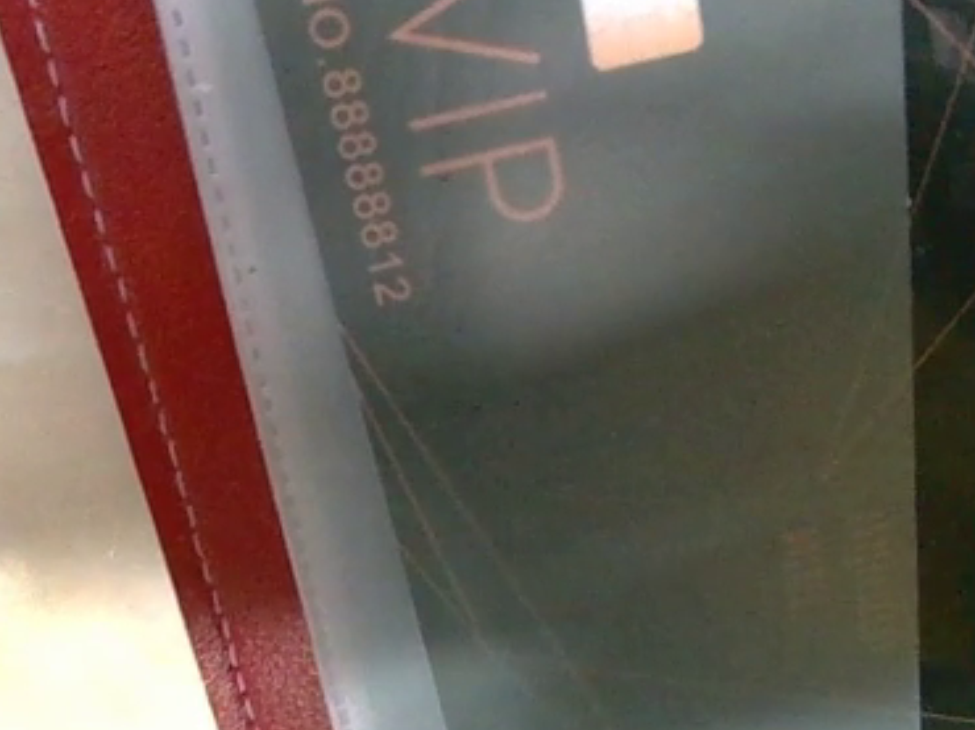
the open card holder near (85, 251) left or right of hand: Left.
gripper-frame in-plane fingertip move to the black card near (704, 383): 0.018 m right and 0.023 m up.
